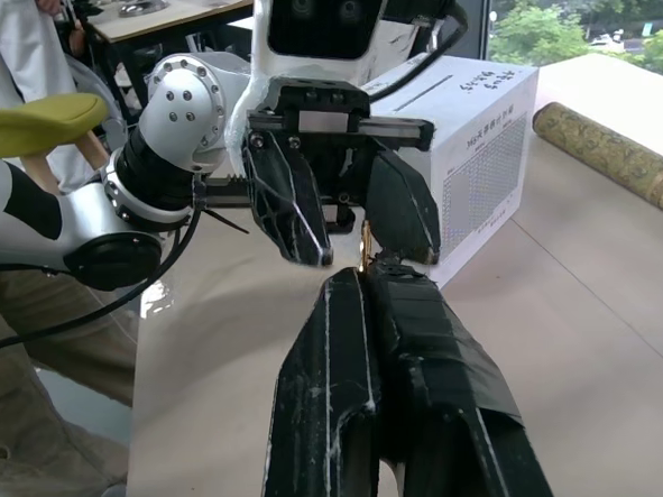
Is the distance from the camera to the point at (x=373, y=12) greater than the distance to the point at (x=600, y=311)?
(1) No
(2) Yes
1
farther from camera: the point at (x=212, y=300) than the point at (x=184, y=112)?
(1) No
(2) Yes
2
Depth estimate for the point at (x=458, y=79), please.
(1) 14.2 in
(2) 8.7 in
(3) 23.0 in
1
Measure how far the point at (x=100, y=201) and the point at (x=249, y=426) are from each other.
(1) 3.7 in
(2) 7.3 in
2
